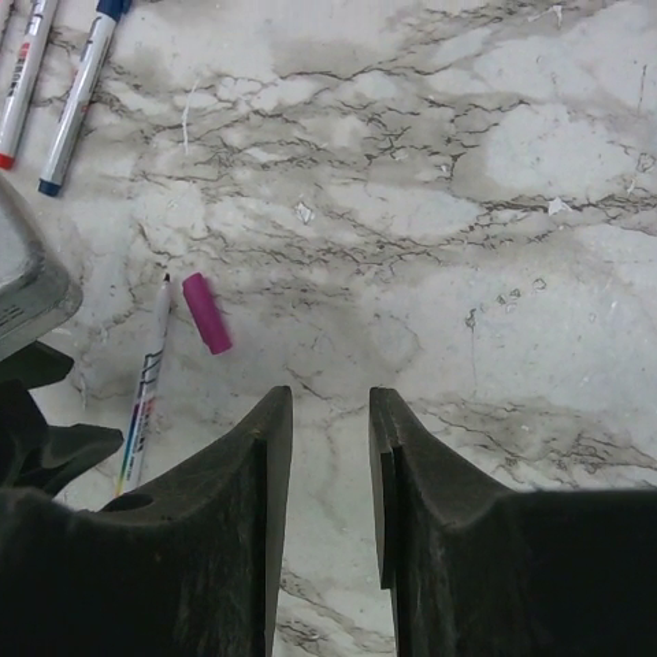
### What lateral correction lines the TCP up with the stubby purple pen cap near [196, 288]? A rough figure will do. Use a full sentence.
The left/right displacement of the stubby purple pen cap near [196, 288] relative to the tool tip is 0.07 m to the left.

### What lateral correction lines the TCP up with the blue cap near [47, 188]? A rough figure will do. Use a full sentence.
The left/right displacement of the blue cap near [47, 188] relative to the tool tip is 0.16 m to the left.

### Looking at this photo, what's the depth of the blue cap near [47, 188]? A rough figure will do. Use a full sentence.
From the lens, the blue cap near [47, 188] is about 0.29 m away.

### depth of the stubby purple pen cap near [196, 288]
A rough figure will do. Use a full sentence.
In this image, the depth of the stubby purple pen cap near [196, 288] is roughly 0.28 m.

